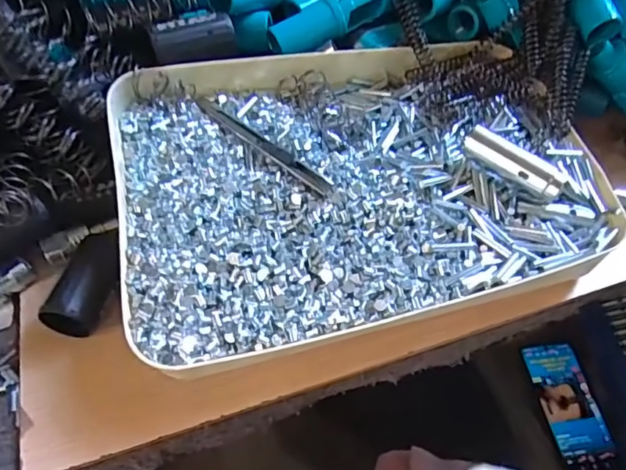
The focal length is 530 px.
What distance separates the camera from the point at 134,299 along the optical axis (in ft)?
0.991

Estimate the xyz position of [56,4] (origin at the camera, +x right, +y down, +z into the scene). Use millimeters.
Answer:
(-181, -163, 384)

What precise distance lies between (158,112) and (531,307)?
0.302 m

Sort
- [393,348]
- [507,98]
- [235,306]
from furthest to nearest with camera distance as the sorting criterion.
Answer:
[507,98] → [393,348] → [235,306]

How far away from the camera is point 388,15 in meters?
0.428

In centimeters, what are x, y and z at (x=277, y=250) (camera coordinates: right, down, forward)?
(-2.2, 0.9, 32.4)

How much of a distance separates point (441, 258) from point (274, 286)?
0.348 ft

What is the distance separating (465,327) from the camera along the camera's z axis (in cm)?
35.0

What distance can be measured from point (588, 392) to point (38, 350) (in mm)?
610

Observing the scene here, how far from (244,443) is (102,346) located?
56.2 centimetres

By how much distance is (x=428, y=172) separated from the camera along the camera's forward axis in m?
0.364

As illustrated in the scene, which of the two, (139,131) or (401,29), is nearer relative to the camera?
(139,131)

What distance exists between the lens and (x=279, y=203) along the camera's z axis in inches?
13.53

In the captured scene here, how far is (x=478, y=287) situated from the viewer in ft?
1.035

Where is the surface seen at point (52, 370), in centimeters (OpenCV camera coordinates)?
(-16.0, 8.3, 33.3)

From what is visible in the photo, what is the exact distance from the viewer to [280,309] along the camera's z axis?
0.997 ft

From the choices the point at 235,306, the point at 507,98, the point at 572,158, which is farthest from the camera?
the point at 507,98

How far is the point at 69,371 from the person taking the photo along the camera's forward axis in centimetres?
33.2

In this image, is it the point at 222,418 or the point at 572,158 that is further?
the point at 572,158

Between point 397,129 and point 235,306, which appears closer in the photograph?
point 235,306

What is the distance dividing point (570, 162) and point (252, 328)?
0.847ft

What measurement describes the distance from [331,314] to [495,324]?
0.417 ft

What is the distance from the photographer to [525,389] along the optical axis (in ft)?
2.112
